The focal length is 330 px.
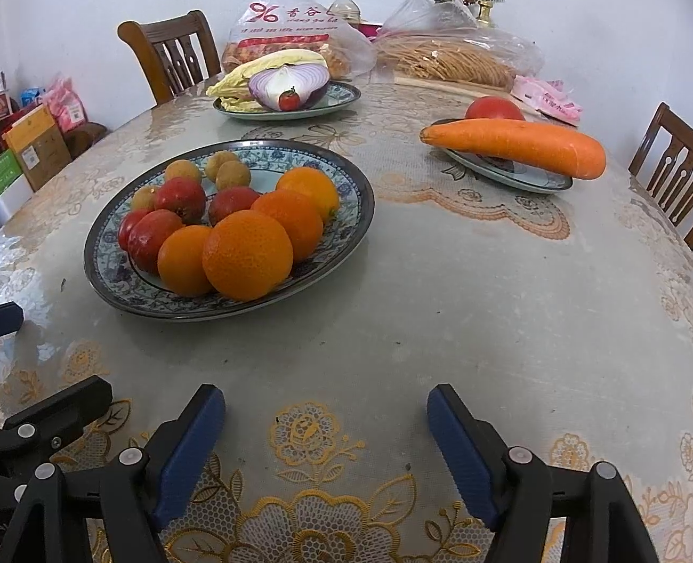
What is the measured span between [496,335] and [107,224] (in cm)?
23.5

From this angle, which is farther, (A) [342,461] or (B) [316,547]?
(A) [342,461]

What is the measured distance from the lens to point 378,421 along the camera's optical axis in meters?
0.115

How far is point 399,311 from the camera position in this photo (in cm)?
15.2

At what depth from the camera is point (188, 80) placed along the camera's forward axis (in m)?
0.730

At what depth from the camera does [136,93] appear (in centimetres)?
107.8

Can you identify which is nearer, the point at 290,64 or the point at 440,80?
the point at 290,64

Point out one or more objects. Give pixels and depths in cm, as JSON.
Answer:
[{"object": "large blue-patterned plate", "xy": [354, 223], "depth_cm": 17.1}, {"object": "small plate", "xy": [535, 178], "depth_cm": 26.0}]

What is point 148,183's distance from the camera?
202 millimetres

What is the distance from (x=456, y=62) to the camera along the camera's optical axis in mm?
488

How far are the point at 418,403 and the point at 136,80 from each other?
1.631 metres

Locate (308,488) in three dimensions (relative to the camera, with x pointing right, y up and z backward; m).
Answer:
(-0.012, -0.071, -0.096)

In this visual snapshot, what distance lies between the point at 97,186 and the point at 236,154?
15.3cm

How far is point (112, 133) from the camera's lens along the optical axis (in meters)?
0.349

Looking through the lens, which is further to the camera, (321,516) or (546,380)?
(546,380)

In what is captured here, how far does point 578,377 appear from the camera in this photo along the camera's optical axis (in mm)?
129

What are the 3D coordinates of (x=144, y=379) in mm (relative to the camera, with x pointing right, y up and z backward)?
(-88, -42, -118)

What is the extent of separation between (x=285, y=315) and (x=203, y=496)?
86mm
